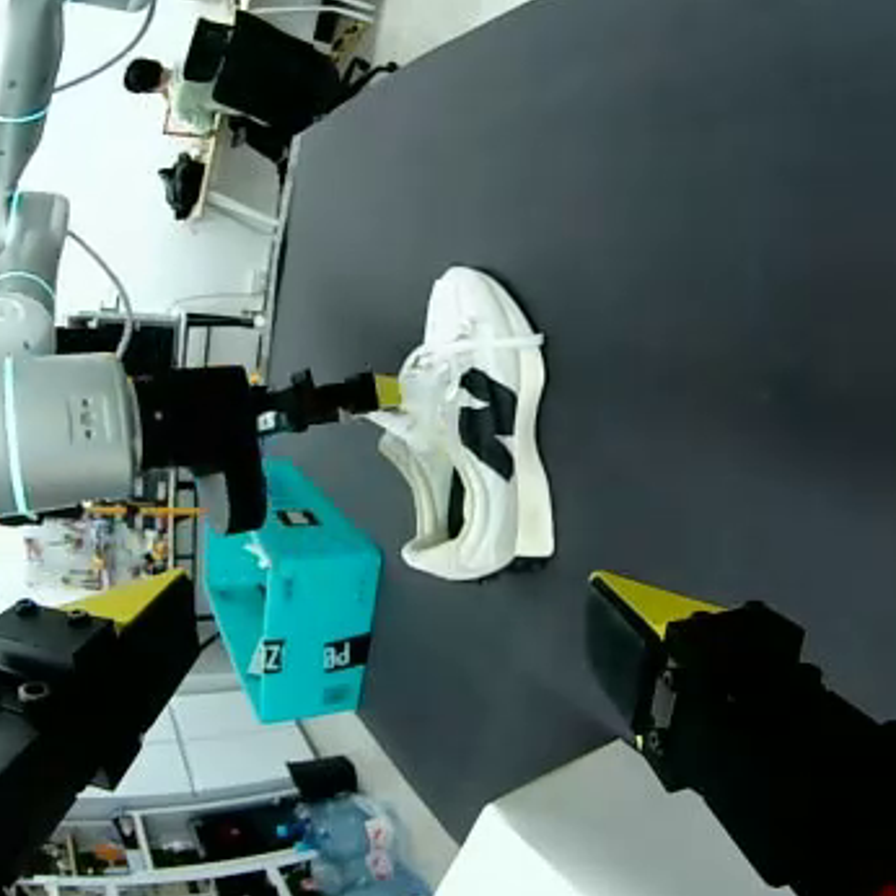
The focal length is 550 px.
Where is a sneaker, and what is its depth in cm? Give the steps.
Pixel: (457, 441)
Opposite edges: (382, 428), (535, 419)
Apparent size = √((535 - 382)² + (428 - 419)²) = 153 px
Real size ≈ 13.2 cm
Depth = focal length × real size / apparent size = 550 × 13.2 / 153 = 47.5 cm
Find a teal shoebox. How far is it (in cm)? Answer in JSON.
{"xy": [288, 583], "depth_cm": 63.5}
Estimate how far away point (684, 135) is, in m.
0.34
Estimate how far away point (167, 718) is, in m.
2.77
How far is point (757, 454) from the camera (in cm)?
29.2
